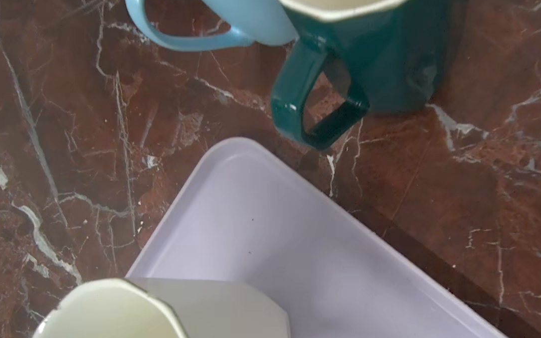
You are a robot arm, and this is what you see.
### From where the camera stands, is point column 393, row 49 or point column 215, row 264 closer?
Point column 393, row 49 is closer.

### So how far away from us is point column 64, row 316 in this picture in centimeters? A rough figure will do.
Looks like 15 centimetres.

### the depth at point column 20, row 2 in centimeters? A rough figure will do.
Point column 20, row 2 sits about 43 centimetres away.

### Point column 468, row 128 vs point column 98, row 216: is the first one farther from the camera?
No

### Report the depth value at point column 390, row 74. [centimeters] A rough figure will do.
Depth: 15 centimetres.

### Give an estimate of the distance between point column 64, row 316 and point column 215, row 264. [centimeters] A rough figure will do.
Somewhere around 11 centimetres.

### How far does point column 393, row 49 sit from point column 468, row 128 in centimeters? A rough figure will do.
Approximately 10 centimetres.

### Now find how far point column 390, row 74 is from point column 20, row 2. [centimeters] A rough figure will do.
Roughly 43 centimetres in a straight line.

